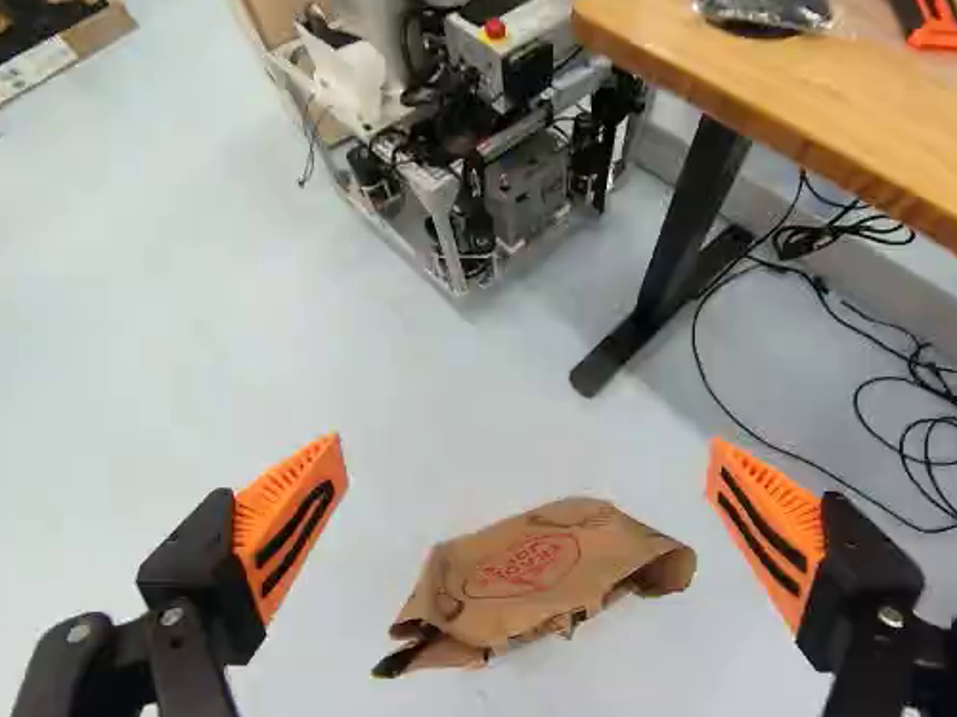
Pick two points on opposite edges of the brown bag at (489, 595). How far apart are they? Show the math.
Actual size ≈ 33.8 cm
Endpoints: (389, 632), (661, 533)
Apparent size = sqrt((661 - 389)^2 + (632 - 533)^2) = 289 px
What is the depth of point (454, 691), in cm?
72.6
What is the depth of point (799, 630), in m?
0.121
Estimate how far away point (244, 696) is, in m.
0.727
